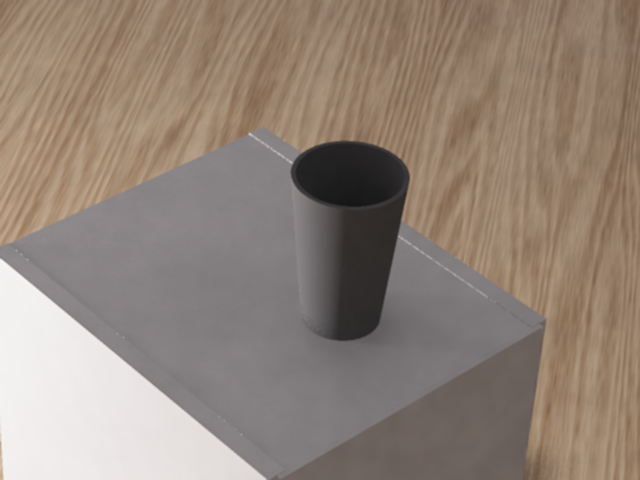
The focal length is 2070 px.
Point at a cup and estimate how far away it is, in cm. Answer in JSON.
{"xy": [346, 236], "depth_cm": 124.2}
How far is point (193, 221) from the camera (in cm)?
139.5
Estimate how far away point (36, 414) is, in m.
1.400
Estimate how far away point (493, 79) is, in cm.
262.3
